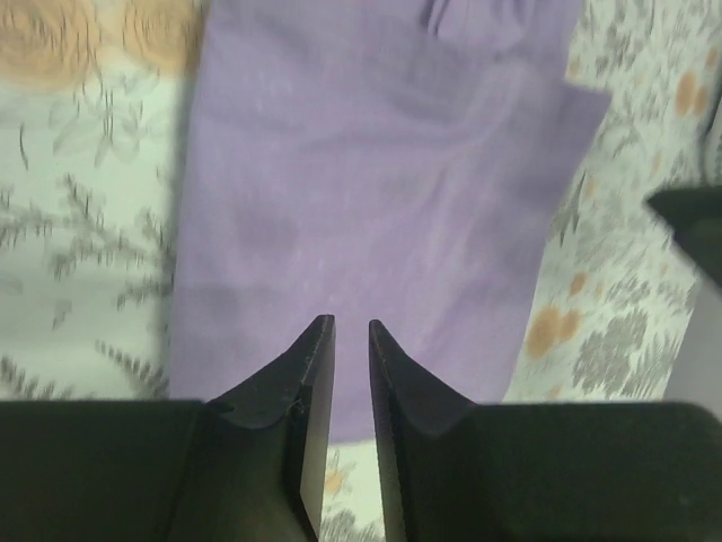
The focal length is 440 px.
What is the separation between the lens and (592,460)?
30mm

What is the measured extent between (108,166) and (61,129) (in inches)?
0.69

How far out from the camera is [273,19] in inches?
6.78

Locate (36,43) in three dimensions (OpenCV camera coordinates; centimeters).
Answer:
(-9.7, -7.1, 13.5)

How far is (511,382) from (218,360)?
25.5cm

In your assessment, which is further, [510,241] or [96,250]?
[510,241]

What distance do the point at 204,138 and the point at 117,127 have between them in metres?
0.030

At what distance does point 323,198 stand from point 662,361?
1.883 feet

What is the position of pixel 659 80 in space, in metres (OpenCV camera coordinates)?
(0.259, -0.164, 0.368)

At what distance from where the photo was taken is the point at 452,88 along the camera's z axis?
8.68 inches

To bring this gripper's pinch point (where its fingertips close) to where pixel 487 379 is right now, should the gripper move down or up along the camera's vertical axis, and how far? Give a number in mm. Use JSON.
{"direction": "down", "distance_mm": 56}

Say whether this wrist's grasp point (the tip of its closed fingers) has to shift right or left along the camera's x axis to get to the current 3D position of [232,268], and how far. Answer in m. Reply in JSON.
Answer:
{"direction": "left", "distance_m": 0.047}

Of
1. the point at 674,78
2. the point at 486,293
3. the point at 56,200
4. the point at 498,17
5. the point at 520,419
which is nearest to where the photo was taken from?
the point at 520,419

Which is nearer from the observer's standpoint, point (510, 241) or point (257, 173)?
point (257, 173)

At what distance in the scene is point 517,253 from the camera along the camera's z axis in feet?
0.941

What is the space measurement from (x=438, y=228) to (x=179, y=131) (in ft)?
0.446

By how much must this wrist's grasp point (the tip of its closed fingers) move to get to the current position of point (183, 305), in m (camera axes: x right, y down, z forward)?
(-0.066, -0.006, 0.027)

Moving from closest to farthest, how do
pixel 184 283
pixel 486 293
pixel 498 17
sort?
pixel 184 283
pixel 498 17
pixel 486 293

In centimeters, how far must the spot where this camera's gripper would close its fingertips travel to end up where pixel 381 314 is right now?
8.8

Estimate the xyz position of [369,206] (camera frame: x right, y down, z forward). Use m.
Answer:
(0.008, -0.032, 0.207)

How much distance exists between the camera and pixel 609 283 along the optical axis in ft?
1.355

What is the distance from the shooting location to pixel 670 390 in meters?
0.629

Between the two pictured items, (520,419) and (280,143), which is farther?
(280,143)

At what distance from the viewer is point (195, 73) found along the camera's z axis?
162 millimetres

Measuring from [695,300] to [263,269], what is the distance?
24.79 inches

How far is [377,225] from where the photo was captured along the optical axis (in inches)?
8.38

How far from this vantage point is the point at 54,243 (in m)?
0.150
